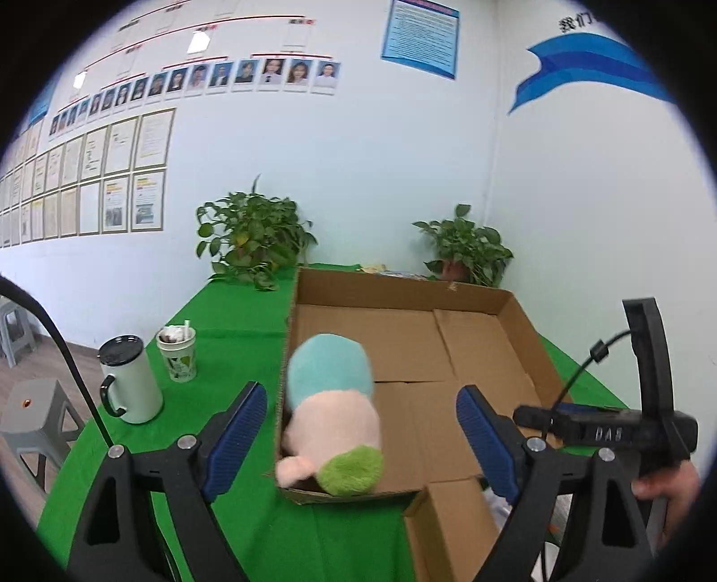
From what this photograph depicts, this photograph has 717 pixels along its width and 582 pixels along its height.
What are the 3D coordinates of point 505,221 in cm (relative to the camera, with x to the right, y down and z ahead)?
(64.9, -38.0, 104.8)

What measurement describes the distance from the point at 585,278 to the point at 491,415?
87.3cm

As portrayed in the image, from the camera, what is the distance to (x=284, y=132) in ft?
3.282

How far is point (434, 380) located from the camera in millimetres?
397

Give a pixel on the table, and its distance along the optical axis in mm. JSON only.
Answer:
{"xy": [233, 327], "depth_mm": 592}

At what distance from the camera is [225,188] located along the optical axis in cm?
105.7

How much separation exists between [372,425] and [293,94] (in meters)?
1.302

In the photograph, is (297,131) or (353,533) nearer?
(353,533)

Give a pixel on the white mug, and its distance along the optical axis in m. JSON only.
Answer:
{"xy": [132, 385], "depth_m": 0.261}

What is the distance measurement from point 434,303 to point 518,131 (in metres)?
1.003

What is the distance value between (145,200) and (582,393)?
6.164 feet

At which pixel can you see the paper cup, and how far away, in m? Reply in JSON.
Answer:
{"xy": [179, 354], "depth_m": 0.370}

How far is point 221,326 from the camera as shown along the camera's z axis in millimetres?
584

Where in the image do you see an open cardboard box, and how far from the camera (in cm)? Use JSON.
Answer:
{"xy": [403, 287], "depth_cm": 48.5}

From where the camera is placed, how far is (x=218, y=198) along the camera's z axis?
1.070 meters

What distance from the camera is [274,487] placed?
0.260m

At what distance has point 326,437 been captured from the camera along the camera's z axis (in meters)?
0.222

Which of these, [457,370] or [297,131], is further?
[297,131]

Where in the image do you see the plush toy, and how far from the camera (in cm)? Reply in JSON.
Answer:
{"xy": [332, 412], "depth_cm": 23.8}

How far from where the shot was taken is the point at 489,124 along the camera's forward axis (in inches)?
40.36

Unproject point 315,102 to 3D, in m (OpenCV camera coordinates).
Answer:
(-0.192, -0.909, 0.960)

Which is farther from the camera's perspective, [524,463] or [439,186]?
[439,186]
